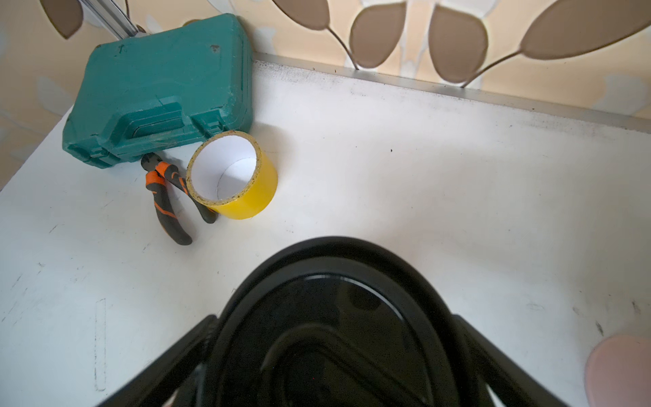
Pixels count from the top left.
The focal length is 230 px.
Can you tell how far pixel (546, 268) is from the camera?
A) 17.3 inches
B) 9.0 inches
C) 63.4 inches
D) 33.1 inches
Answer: B
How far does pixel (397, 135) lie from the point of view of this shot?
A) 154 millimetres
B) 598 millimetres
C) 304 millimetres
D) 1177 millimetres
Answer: C
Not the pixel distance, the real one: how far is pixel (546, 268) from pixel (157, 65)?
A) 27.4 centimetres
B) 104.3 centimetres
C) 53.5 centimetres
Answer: C
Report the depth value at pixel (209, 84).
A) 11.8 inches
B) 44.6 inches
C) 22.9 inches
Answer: A
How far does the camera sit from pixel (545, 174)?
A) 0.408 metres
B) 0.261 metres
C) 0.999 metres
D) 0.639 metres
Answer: B
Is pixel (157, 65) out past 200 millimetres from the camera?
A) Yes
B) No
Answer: A
